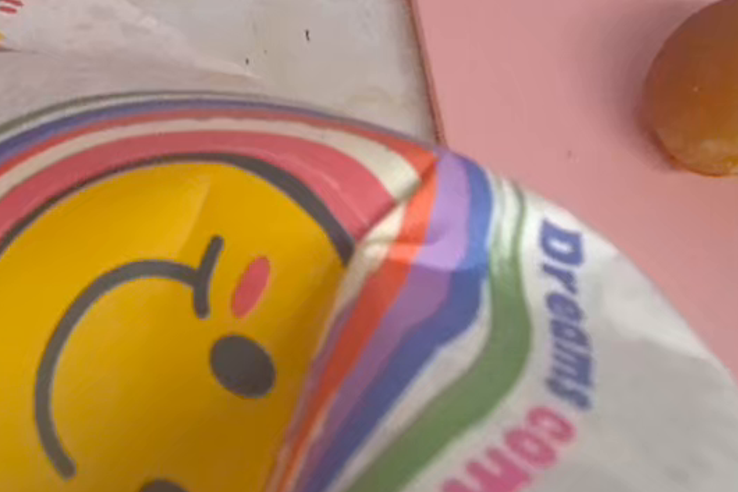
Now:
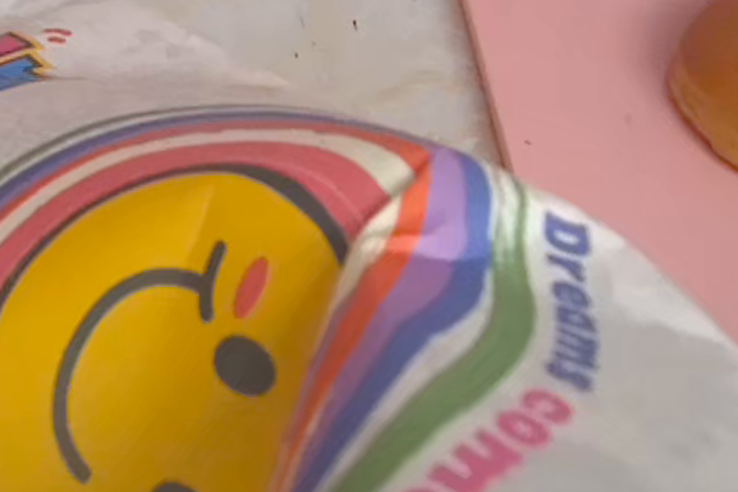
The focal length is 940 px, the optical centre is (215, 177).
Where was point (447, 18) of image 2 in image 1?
[399, 36]
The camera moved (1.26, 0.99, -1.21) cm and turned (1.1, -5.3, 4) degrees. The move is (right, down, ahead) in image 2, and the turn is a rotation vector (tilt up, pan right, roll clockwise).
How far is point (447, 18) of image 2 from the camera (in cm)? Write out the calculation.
In image 1: (399, 36)
Lens distortion: small, but non-square pixels can throw off triangulation
Depth ≈ 45.1 cm
